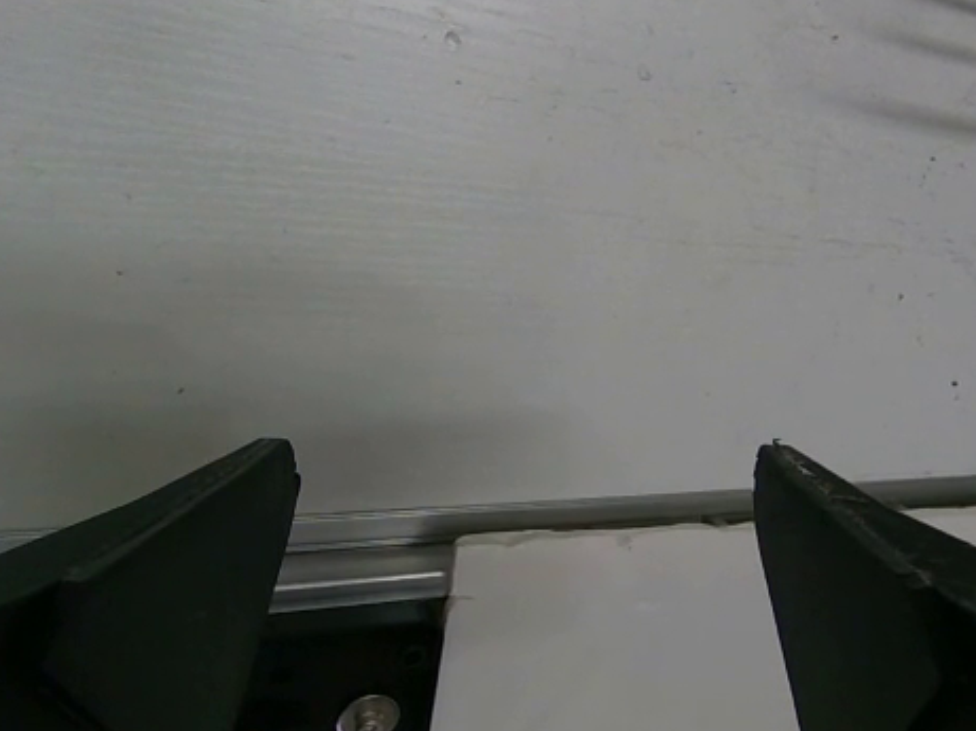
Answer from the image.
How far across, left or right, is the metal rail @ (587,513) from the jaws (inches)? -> 0.7 inches right.
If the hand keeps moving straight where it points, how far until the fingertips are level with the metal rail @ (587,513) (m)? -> 0.056 meters.
